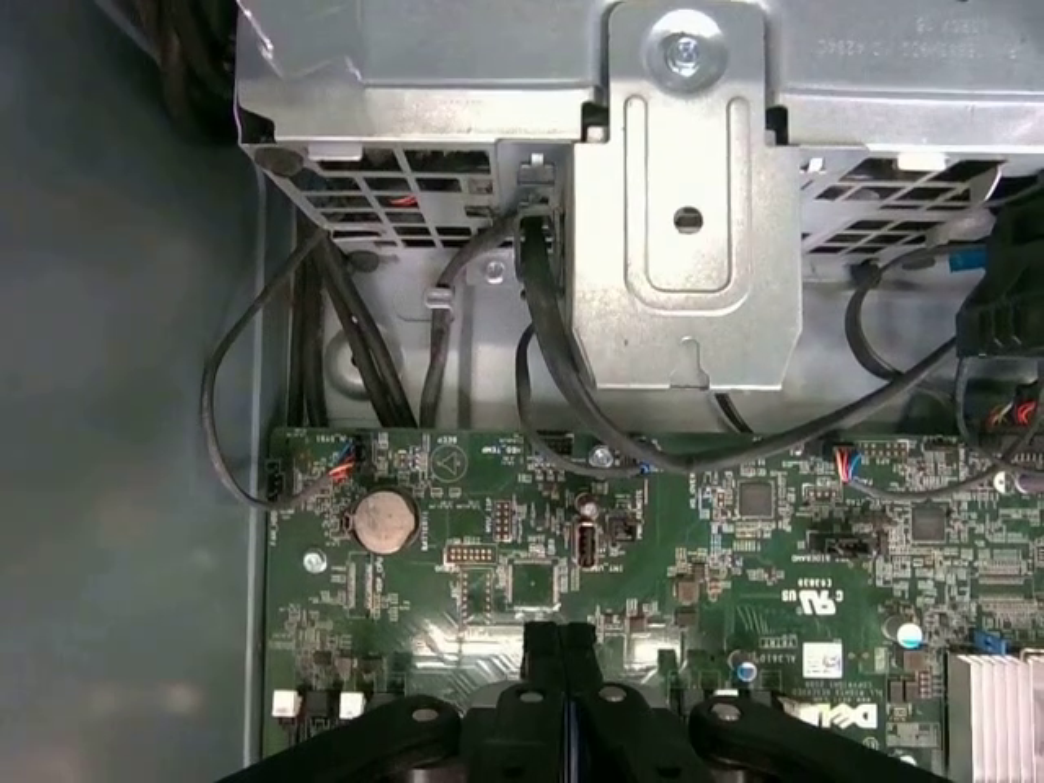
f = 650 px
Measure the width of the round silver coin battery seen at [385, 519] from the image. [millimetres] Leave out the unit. 22
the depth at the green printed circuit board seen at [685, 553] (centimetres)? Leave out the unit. 21.4
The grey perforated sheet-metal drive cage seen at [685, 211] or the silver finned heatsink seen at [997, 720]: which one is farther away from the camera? silver finned heatsink
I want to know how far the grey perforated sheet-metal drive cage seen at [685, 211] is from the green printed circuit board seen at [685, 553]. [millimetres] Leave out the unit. 121
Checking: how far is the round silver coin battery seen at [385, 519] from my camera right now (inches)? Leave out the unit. 8.2
